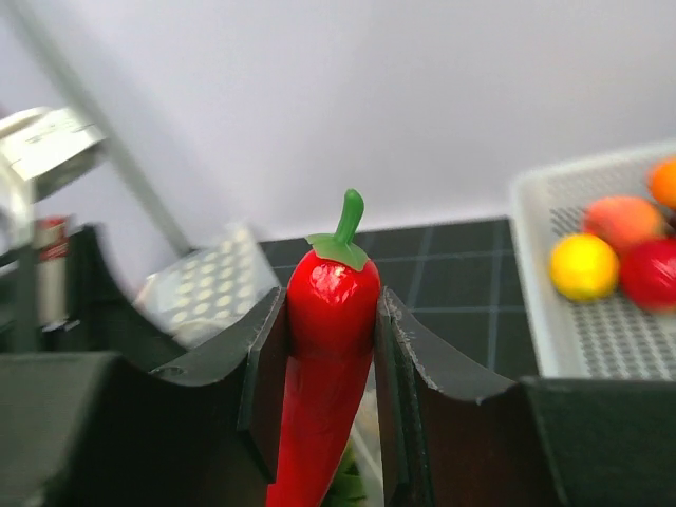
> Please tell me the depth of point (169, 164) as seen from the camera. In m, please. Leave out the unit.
0.815
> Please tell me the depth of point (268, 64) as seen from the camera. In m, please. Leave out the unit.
0.618
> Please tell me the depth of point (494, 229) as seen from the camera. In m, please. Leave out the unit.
0.622
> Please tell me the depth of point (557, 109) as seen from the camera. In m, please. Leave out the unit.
0.538
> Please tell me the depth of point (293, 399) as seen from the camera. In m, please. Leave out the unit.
0.143
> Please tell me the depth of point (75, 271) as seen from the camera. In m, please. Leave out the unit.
0.194
